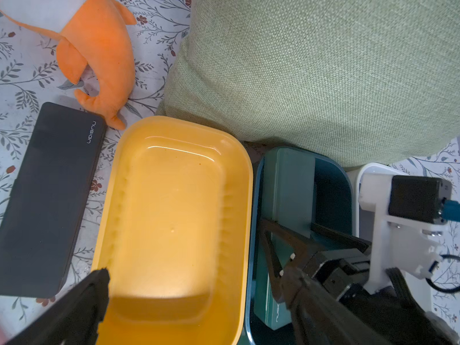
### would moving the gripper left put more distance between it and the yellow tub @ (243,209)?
yes

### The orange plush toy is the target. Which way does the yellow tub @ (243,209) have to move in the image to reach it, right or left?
left

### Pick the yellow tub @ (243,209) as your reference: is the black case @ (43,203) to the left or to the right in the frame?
left

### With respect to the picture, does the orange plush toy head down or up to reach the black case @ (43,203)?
down

